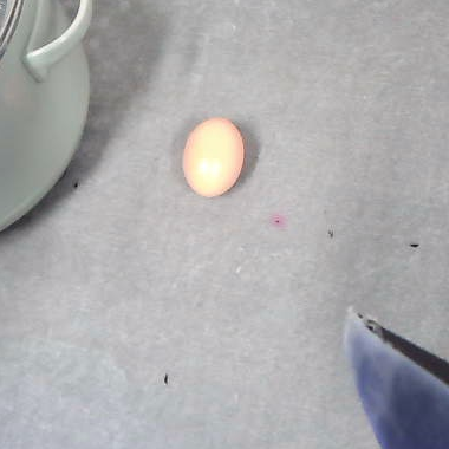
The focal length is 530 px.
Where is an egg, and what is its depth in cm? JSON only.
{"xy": [214, 150], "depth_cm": 36.4}
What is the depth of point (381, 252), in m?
0.356
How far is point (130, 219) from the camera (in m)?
0.399
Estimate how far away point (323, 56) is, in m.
0.418
